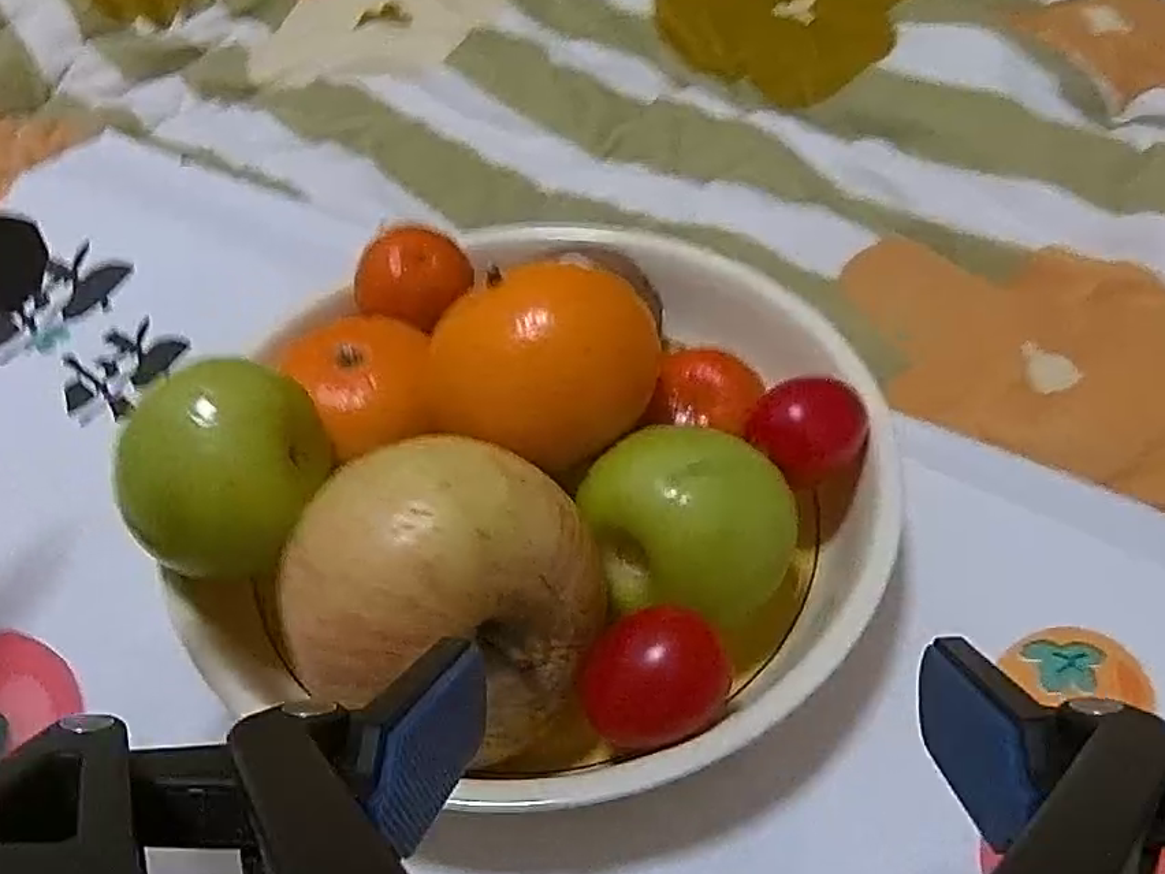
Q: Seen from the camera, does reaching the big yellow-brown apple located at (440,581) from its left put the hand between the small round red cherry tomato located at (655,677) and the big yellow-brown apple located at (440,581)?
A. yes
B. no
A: B. no
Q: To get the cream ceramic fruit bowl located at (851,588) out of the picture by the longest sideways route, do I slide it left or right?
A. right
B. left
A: B. left
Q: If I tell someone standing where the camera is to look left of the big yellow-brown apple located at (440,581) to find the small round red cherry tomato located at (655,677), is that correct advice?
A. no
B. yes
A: A. no
